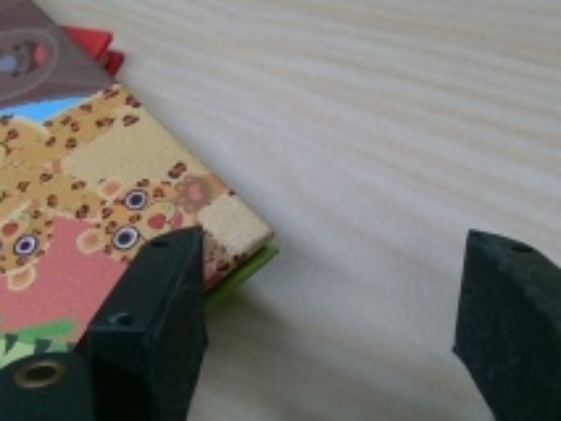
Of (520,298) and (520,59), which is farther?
(520,59)

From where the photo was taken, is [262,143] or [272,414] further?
[262,143]

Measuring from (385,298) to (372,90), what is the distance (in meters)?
0.060

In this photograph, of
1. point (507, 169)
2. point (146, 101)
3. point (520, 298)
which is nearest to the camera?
point (520, 298)

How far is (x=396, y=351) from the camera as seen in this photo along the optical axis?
0.390 ft

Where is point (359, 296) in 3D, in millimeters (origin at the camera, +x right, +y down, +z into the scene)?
(17, 19, 126)

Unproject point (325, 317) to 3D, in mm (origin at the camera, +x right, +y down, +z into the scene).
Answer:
(10, 23, 125)

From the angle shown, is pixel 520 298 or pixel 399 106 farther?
pixel 399 106

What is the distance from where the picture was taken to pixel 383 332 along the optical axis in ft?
0.398

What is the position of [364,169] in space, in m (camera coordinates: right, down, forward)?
(0.021, -0.010, 0.144)

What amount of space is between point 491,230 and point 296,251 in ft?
0.147

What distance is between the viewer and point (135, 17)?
18.4 cm

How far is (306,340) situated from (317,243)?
0.024m

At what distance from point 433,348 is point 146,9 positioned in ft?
0.451

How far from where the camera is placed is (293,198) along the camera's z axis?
0.464 feet

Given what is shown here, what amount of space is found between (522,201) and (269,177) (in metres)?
0.061

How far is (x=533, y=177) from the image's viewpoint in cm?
13.6

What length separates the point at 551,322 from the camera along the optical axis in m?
0.070

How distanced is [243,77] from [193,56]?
0.061 feet

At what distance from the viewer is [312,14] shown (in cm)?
17.5

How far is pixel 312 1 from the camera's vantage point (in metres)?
0.178

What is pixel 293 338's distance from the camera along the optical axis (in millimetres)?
123

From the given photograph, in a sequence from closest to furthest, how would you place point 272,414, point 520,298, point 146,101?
1. point 520,298
2. point 272,414
3. point 146,101
